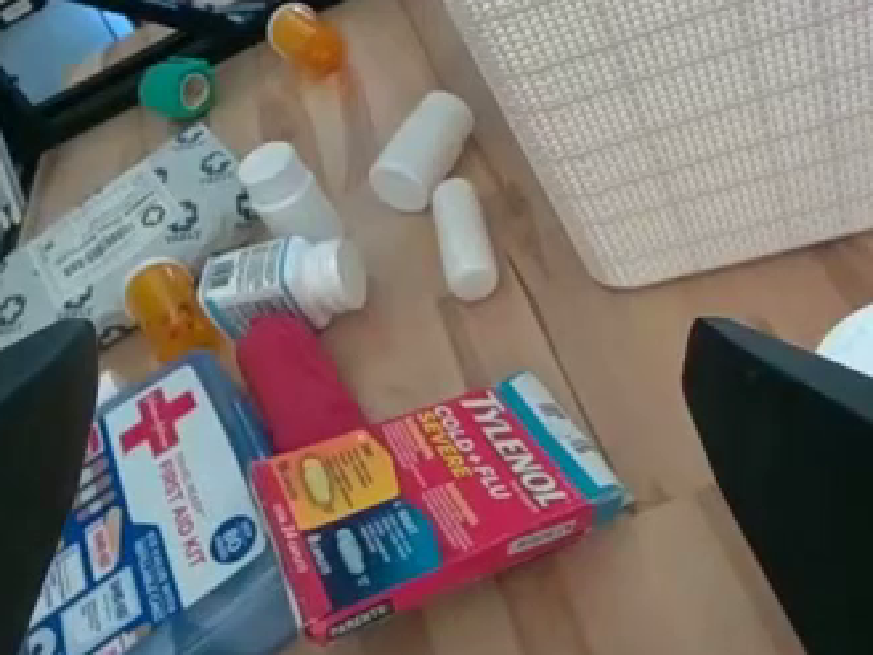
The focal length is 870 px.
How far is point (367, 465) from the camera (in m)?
0.33
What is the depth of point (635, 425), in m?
0.35
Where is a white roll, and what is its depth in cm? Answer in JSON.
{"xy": [423, 152], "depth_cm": 50.5}
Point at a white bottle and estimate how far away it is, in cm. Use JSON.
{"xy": [298, 277], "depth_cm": 45.3}
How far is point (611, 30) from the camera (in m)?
0.30
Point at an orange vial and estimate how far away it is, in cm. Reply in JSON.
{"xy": [303, 38], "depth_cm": 68.0}
